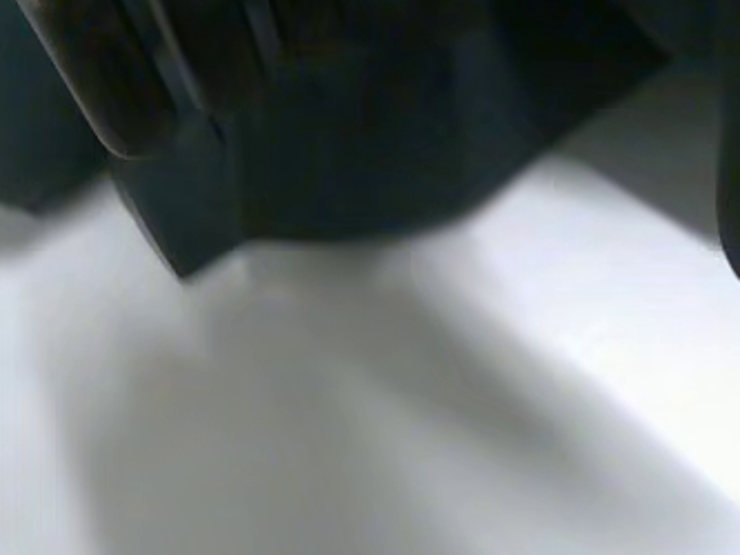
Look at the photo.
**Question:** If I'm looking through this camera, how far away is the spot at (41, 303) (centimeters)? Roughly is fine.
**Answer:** 36 centimeters

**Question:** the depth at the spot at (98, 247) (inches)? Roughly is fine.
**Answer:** 15 inches

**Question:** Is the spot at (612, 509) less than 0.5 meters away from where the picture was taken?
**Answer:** yes

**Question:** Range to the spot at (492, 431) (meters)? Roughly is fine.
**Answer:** 0.31 meters

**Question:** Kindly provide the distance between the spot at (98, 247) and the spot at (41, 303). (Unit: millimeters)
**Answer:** 33 millimeters

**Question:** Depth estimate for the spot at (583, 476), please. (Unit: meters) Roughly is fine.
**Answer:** 0.30 meters

